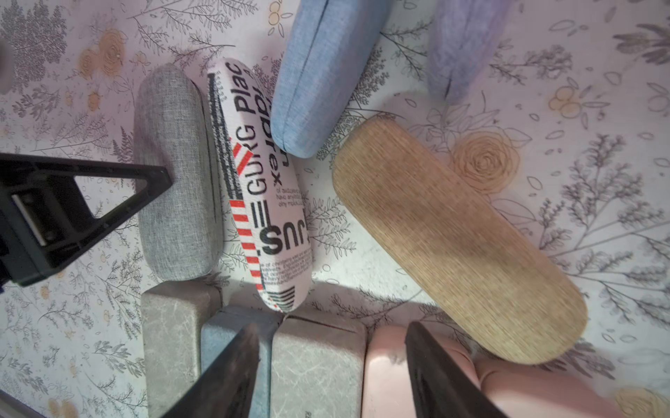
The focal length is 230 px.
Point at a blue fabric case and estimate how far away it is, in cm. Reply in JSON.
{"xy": [322, 72], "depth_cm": 13.4}
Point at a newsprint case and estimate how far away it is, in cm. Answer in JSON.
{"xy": [268, 188], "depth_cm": 15.0}
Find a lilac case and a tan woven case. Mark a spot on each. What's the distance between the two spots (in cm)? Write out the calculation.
Lilac case: at (464, 46), depth ≈ 11.1 cm
Tan woven case: at (456, 235), depth ≈ 13.9 cm
Difference in the image plane ≈ 8.8 cm
Depth difference = 13.9 − 11.1 = 2.8 cm
Total distance = √(difference in the image plane² + depth difference²) = √(8.8² + 2.8²) = 9.2 cm
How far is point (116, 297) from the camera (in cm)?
23.5
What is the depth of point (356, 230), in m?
0.18
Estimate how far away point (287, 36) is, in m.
0.18
